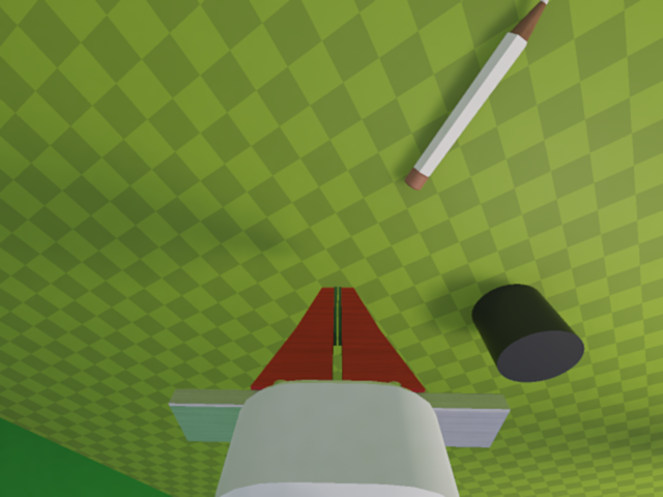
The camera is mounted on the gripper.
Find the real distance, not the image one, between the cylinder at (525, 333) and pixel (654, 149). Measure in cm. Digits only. 11.5
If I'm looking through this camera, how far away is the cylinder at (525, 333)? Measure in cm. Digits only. 16.5
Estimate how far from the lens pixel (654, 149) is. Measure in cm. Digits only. 14.8
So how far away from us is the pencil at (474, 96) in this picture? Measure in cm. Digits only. 12.9
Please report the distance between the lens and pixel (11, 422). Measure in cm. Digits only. 31.9
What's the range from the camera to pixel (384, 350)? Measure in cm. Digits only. 11.3
